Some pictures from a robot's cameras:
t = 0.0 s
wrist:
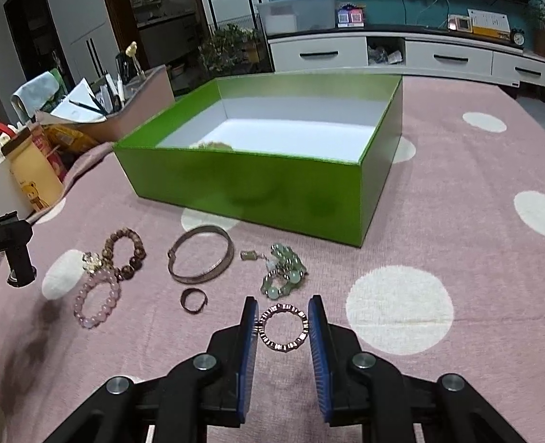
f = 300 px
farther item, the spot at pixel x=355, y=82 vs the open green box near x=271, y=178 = the spot at pixel x=355, y=82
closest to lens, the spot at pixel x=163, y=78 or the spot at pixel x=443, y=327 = the spot at pixel x=443, y=327
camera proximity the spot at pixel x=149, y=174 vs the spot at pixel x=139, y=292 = the spot at pixel x=139, y=292
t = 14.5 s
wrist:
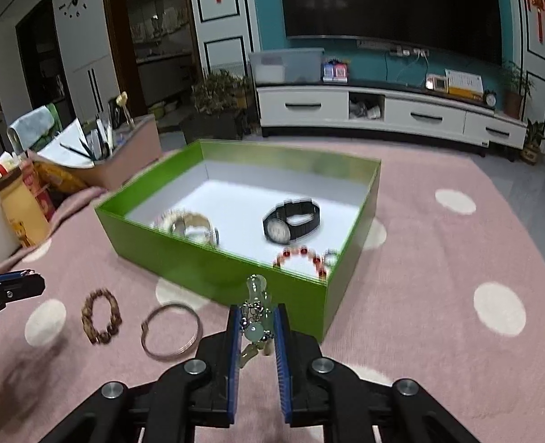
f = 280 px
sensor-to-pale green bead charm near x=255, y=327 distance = 0.117 m
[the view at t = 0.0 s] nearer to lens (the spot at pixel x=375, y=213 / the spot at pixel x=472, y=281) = the spot at pixel x=472, y=281
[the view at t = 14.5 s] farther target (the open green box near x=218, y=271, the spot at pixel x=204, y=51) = the spot at pixel x=204, y=51
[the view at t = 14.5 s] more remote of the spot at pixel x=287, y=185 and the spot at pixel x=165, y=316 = the spot at pixel x=287, y=185
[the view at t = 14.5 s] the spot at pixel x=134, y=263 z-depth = 0.299 m
